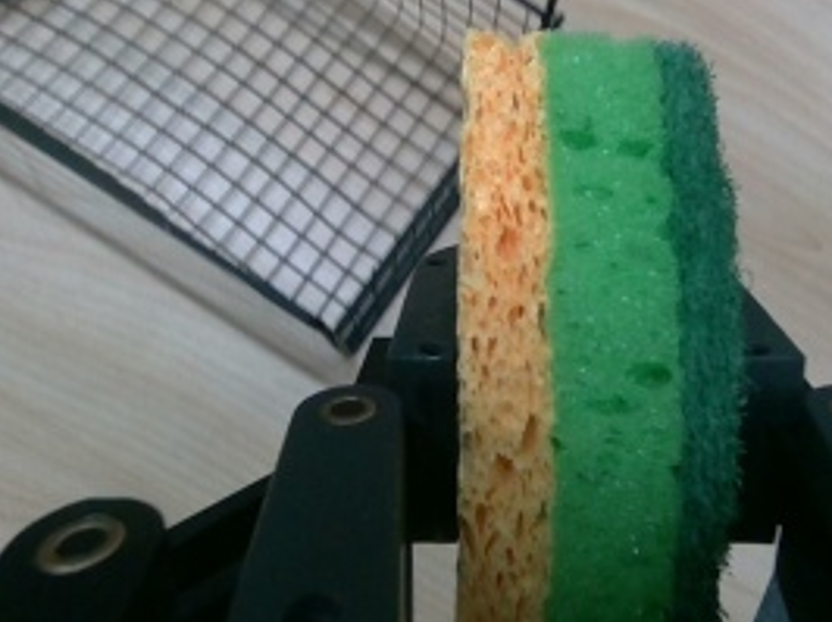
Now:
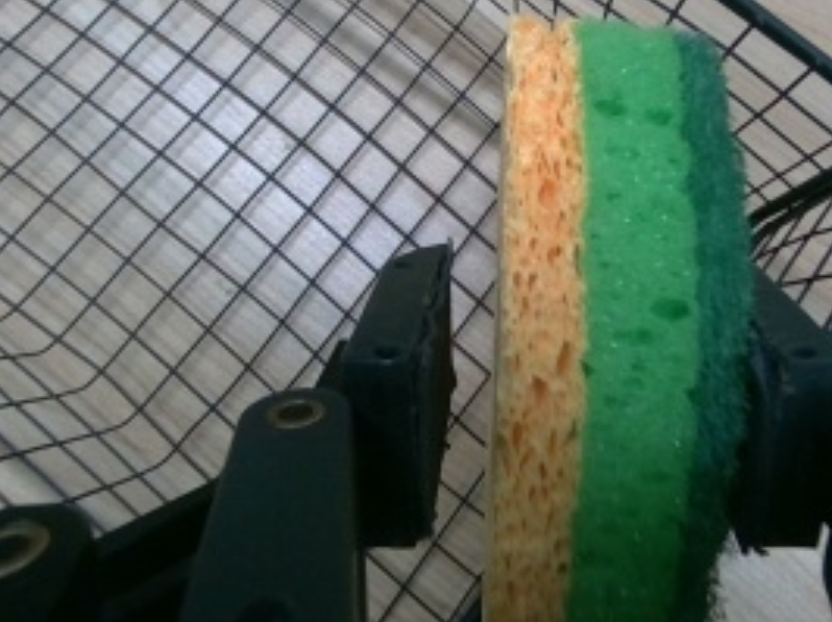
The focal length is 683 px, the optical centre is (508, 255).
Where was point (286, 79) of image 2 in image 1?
[249, 30]
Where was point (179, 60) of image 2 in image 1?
[184, 21]
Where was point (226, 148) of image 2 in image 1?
[216, 69]
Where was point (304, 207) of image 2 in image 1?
[264, 100]
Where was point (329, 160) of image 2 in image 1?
[277, 75]
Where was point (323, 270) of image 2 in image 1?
[277, 134]
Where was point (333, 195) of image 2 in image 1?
[280, 93]
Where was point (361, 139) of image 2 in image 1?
[295, 62]
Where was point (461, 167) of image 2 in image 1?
[355, 76]
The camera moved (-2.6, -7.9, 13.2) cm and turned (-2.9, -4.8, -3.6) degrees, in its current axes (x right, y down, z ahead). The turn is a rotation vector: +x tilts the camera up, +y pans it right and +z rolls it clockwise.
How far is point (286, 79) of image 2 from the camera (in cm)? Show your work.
In image 1: (249, 30)
Lens distortion: small
With the camera's turn undone = (249, 30) rotated by (2.9, 4.8, 3.6) degrees = (324, -16)
Parallax in y = -16 − 79 = -95 px
Pixels from centre = -16 − 255 = -271 px
Depth = (focal length × move down − pixels from centre × move ahead) ÷ parallax = (683 × (-7.9) − (-271) × 13.2) ÷ (-95) = (-5395.7 − (-3577.2)) ÷ (-95) = -1818.5 ÷ (-95) = 19.1 cm
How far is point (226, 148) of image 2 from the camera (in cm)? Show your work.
In image 1: (216, 69)
Lens distortion: small
With the camera's turn undone = (216, 69) rotated by (2.9, 4.8, 3.6) degrees = (290, 22)
Parallax in y = 22 − 148 = -126 px
Pixels from centre = 22 − 255 = -233 px
Depth = (focal length × move down − pixels from centre × move ahead) ÷ parallax = (683 × (-7.9) − (-233) × 13.2) ÷ (-126) = (-5395.7 − (-3075.6)) ÷ (-126) = -2320.1 ÷ (-126) = 18.4 cm
